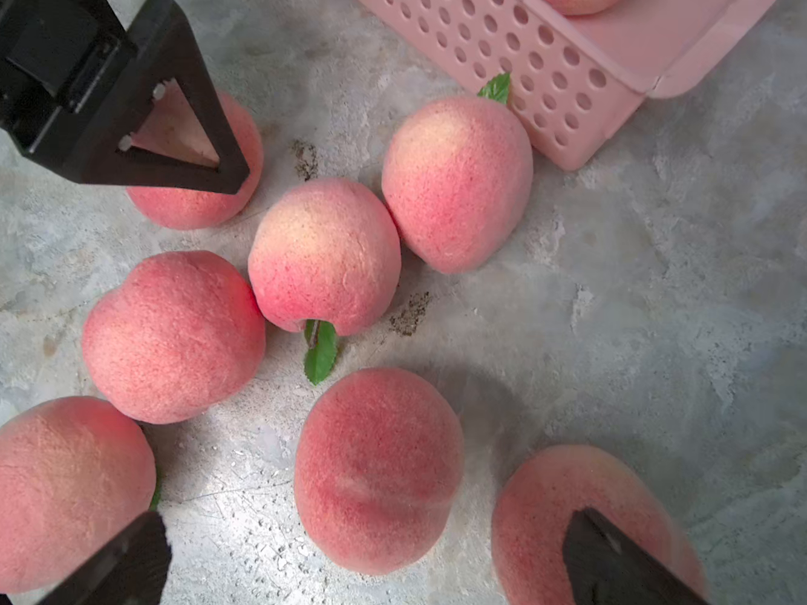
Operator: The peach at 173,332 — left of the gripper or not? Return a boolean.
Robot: true
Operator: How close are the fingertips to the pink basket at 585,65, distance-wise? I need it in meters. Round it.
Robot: 0.19 meters
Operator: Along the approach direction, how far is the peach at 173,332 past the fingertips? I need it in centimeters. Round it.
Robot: 9 centimeters
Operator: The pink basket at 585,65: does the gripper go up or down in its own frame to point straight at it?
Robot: up
